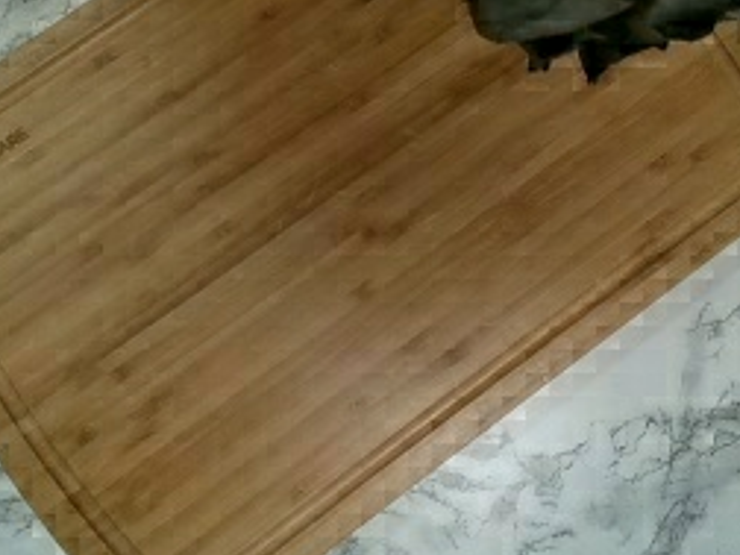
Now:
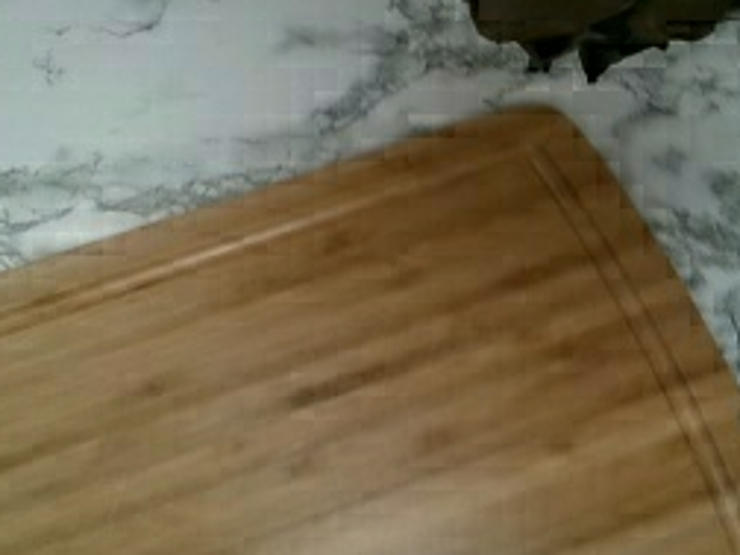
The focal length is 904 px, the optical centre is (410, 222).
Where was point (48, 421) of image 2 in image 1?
[203, 58]
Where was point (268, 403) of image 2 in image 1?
[348, 5]
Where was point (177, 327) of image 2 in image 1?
out of view
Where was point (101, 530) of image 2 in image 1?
[267, 110]
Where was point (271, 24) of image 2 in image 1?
out of view
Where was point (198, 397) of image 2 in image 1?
[299, 15]
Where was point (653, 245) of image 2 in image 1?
out of view
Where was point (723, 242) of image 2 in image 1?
out of view
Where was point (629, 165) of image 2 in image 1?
out of view
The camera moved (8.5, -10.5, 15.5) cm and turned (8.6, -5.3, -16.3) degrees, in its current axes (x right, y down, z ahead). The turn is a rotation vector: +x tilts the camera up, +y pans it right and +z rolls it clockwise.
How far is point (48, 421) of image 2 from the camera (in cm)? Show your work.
Match in image 1: (203, 58)
Lens distortion: small
Without the rotation = (203, 58) rotated by (-8.6, 5.3, 16.3) degrees = (325, 157)
Parallax in x = 325 - 48 = 277 px
Pixels from centre = 325 - 410 = -85 px
Depth = (focal length * move right - pixels from centre * move ahead) / parallax = (904 * 8.5 - (-85) * 15.5) / 277 = (7684 - (-1317.5)) / 277 = 9001.5 / 277 = 32.5 cm
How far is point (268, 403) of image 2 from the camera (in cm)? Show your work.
Match in image 1: (348, 5)
Lens distortion: small
Without the rotation = (348, 5) rotated by (-8.6, 5.3, 16.3) degrees = (474, 146)
Parallax in y = 146 - 403 = -257 px
Pixels from centre = 146 - 222 = -76 px
Depth = (focal length * move down - pixels from centre * move ahead) / parallax = (904 * (-10.5) - (-76) * 15.5) / (-257) = (-9492 - (-1178)) / (-257) = -8314 / (-257) = 32.4 cm
